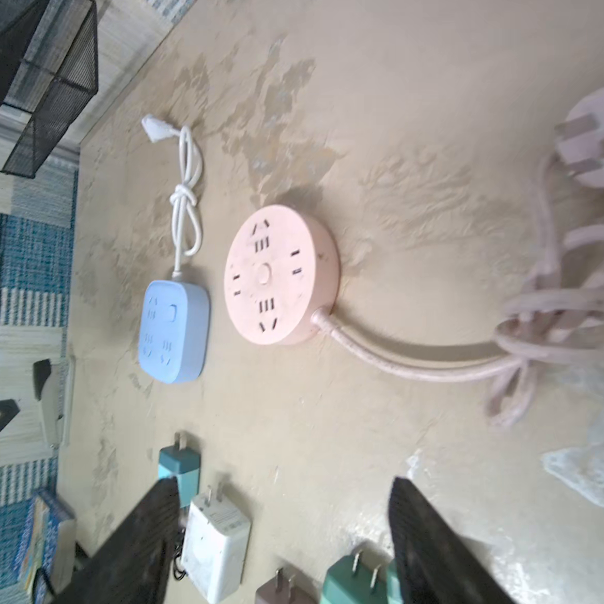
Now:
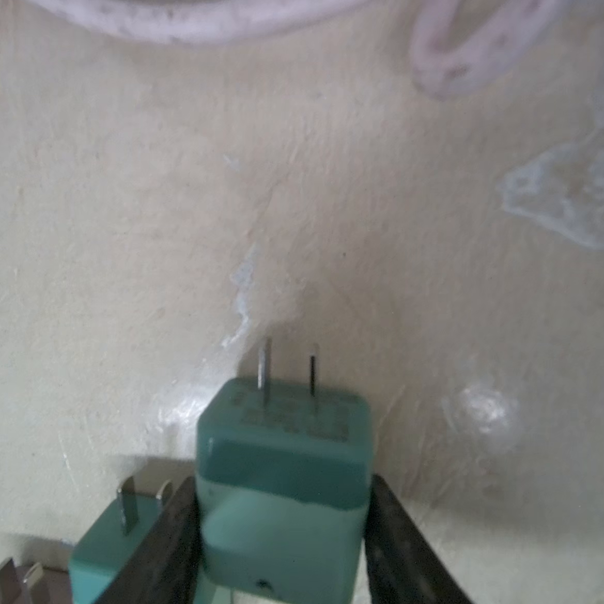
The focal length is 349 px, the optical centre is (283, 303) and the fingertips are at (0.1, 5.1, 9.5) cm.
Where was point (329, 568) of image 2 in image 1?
out of view
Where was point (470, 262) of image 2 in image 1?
[529, 491]
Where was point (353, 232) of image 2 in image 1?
[467, 457]
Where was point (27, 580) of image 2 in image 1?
[290, 580]
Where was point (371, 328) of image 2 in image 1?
[476, 510]
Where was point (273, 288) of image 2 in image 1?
[426, 472]
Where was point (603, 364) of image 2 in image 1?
out of view
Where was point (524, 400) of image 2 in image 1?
[567, 580]
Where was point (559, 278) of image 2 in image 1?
[582, 516]
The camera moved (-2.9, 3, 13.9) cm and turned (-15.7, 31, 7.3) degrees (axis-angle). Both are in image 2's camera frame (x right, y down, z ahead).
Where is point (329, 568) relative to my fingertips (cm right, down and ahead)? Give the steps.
In image 1: out of view, so can't triangulate
Depth ≈ 8.0 cm
Right of the camera ≈ 1.0 cm
Down from the camera ≈ 5.7 cm
Offset = (right, down, depth) - fingertips = (1.0, 5.7, 8.0) - (0.1, 5.1, 9.5) = (0.9, 0.6, -1.5) cm
Between the fingers? yes
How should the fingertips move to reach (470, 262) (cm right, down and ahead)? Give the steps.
In image 1: (529, 491)
Lens distortion: small
Corrected for the turn = (529, 491) rotated by (15.7, -31, -7.3) degrees = (310, 344)
Disparity in x = 310 - 470 = -160 px
Pixels from centre = 310 - 283 = 27 px
Depth = (focal length * move right - pixels from centre * move ahead) / disparity = (349 * (-2.9) - 27 * 13.9) / (-160) = (-1012.1 - 375.3) / (-160) = -1387.4 / (-160) = 8.7 cm
Right of the camera = (x - centre x) * depth / focal length = (470 - 283) * 8.7 / 349 = 4.7 cm
Down from the camera = (y - centre y) * depth / focal length = (262 - 303) * 8.7 / 349 = -1.0 cm
Offset = (right, down, depth) - fingertips = (4.7, -1.0, 8.7) - (0.1, 5.1, 9.5) = (4.6, -6.1, -0.8) cm
Between the fingers? no
